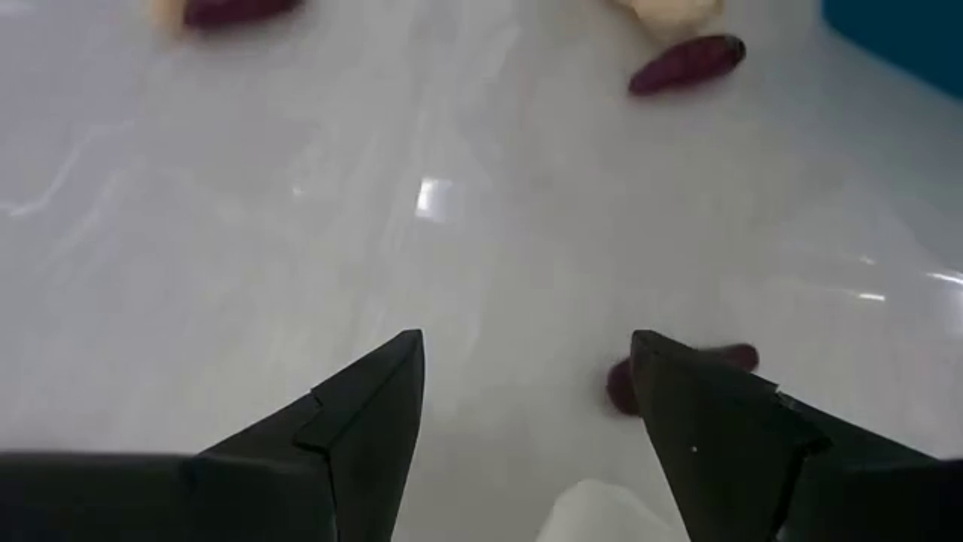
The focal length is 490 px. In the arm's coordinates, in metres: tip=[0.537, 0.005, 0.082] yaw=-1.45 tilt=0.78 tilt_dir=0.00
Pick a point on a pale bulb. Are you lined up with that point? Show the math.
Pale bulb: at (617, 511)
Where the gripper would land if lowered straight down: (491, 411)
Gap right in the picture: about 0.043 m
Gap up in the picture: about -0.032 m
Picture right, in the arm's axes = (cos(yaw), sin(yaw)) = (cos(-1.45), sin(-1.45)) = (0.121, -0.993)
Picture up, in the arm's axes = (-sin(yaw), cos(yaw)) = (0.993, 0.121)
Move = gap right * picture right + gap up * picture up = 0.043 * (0.121, -0.993) + (-0.032) * (0.993, 0.121) = (-0.027, -0.047) m
Goal = tip + move = (0.537, 0.005) + (-0.027, -0.047) = (0.510, -0.042) m
Length of the move = sqrt((-0.027)^2 + (-0.047)^2) = 0.054 m
Lined up (within 0.02 m)? 0.054 >= 0.02, so no
